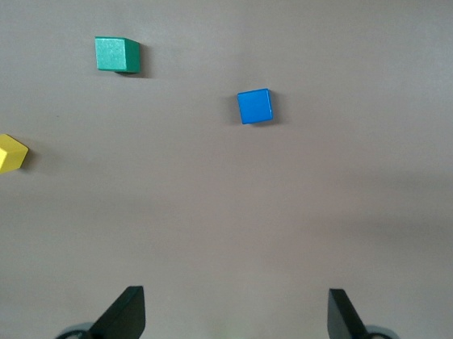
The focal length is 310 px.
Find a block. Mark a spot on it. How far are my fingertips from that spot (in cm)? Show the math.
Where the fingertips would meet: pixel (239, 295), depth ≈ 16.4 cm
Block: pixel (117, 53), depth ≈ 48.2 cm
Forward = object depth - fingertip depth = 48.2 - 16.4 = 31.8 cm
Right of the fingertips ≈ -21.2 cm
Down from the fingertips ≈ -26.0 cm
Total distance = sqrt(forward^2 + right^2 + down^2) = sqrt(31.8^2 + (-21.2)^2 + (-26.0)^2) = 46.2 cm
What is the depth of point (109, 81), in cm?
54.5
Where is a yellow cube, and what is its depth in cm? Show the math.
Position in the image: (13, 152)
Edges: (14, 139), (14, 169)
Span in pixels = 169 - 139 = 30 px
True span ≈ 5.7 cm
Distance from the camera = focal length * true span / span in pixels = 310 * 5.7 / 30 = 58.9 cm
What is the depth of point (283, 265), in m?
0.624
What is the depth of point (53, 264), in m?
0.655
